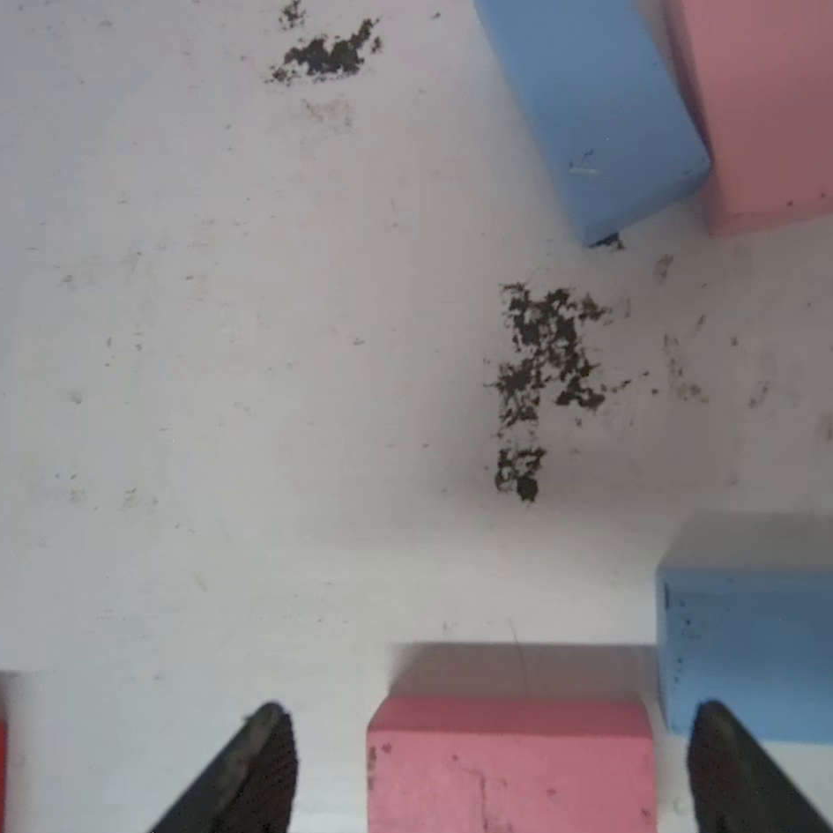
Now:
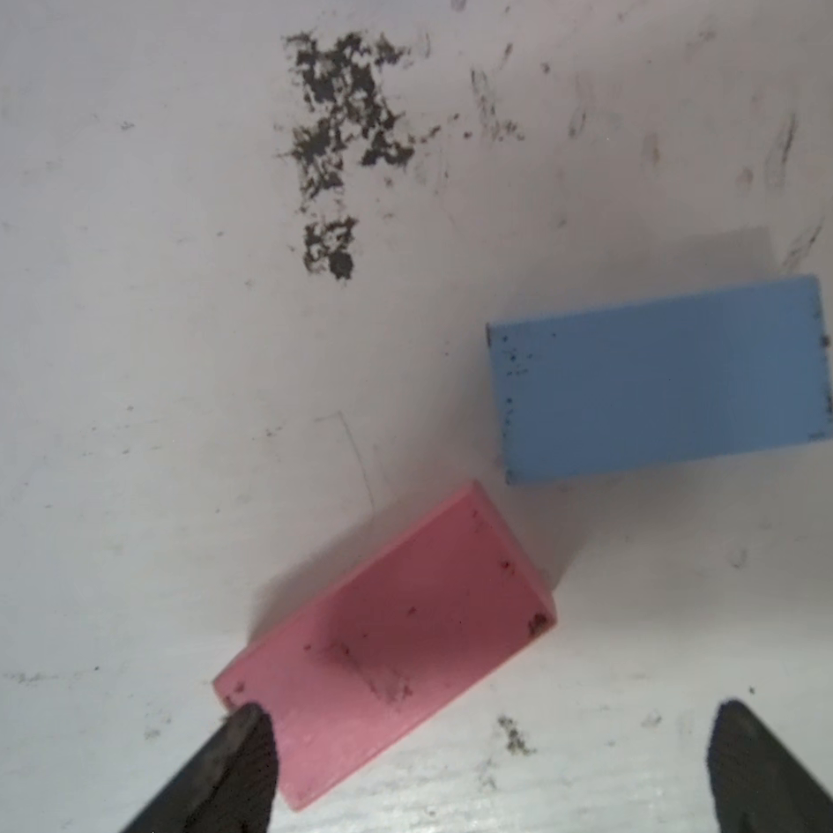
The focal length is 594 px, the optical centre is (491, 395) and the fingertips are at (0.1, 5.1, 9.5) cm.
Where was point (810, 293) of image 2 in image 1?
out of view
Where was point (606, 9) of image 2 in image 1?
[796, 296]
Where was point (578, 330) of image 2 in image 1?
[750, 606]
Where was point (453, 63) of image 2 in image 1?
[649, 327]
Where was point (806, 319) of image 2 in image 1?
out of view
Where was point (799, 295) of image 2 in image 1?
out of view
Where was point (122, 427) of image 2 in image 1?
[320, 598]
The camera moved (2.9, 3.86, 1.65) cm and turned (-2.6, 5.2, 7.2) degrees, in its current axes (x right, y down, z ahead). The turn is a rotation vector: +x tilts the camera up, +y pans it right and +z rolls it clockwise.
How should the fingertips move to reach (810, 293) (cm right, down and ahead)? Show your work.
In image 1: out of view, so can't triangulate
Depth by eye ≈ 10.6 cm
Right of the camera = (x - centre x) × depth / focal length = (810 - 491) × 10.6 / 594 = 5.7 cm
Down from the camera = (y - centre y) × depth / focal length = (293 - 395) × 10.6 / 594 = -1.8 cm
From the fingertips = (right, down, depth) - fingertips = (5.7, -1.8, 10.6) - (0.1, 5.1, 9.5) = (5.6, -6.9, 1.1) cm
Between the fingers? no
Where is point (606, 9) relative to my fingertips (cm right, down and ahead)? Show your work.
In image 1: (796, 296)
Lens distortion: small, but non-square pixels can throw off triangulation
Depth by eye ≈ 12.0 cm
Right of the camera ≈ 2.3 cm
Down from the camera ≈ -7.3 cm
From the fingertips = (right, down, depth) - fingertips = (2.3, -7.3, 12.0) - (0.1, 5.1, 9.5) = (2.2, -12.4, 2.5) cm
Between the fingers? no
